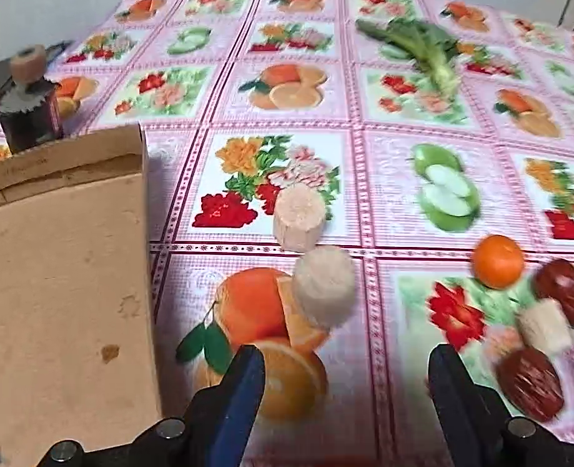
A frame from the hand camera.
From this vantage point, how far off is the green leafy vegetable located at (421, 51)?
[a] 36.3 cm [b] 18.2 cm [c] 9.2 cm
a
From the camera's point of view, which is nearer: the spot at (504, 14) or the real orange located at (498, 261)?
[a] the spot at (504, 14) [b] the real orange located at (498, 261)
b
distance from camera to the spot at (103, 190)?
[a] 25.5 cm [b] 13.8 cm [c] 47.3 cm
a
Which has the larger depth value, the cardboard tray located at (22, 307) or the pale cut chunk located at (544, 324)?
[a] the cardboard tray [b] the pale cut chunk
a
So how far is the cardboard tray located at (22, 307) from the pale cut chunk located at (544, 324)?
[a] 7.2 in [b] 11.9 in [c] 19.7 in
b
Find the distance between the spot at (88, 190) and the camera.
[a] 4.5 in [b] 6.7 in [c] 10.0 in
c
